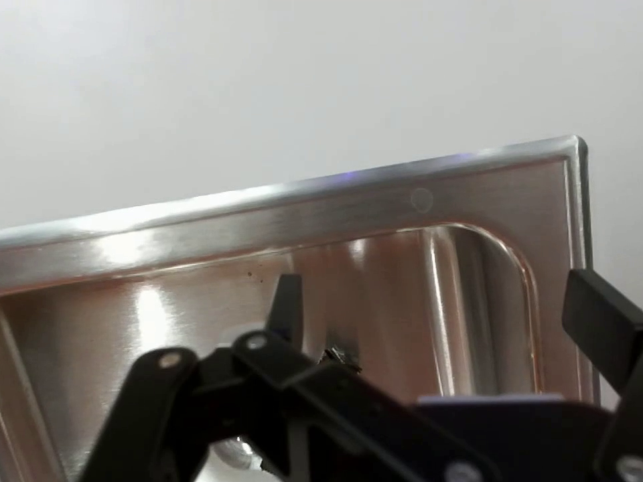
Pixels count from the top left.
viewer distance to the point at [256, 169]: 26.0 cm.
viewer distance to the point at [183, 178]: 26.3 cm.
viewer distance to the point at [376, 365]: 39.0 cm.
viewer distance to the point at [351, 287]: 37.5 cm.
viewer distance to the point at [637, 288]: 26.0 cm.
